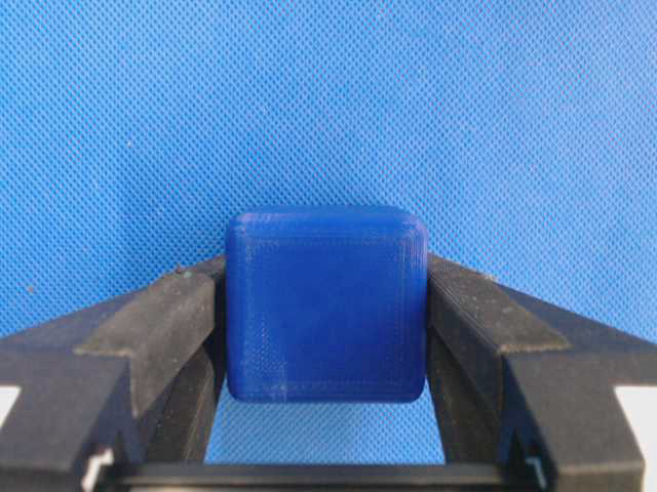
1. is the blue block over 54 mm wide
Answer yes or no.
no
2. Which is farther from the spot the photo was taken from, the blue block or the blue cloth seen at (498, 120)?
It's the blue cloth.
